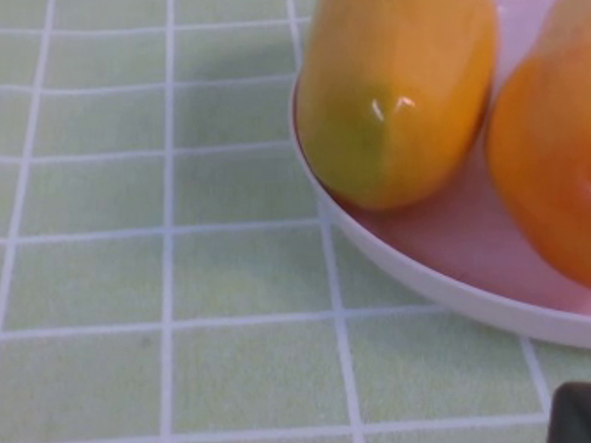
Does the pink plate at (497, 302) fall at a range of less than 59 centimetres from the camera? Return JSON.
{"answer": true}
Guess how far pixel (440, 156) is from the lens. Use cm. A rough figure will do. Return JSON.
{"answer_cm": 29}
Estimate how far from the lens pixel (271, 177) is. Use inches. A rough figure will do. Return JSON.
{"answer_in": 14}
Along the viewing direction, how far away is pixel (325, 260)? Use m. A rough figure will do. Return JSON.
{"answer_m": 0.31}
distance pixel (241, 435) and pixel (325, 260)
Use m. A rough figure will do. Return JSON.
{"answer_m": 0.07}
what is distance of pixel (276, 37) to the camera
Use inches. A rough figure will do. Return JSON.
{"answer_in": 16}
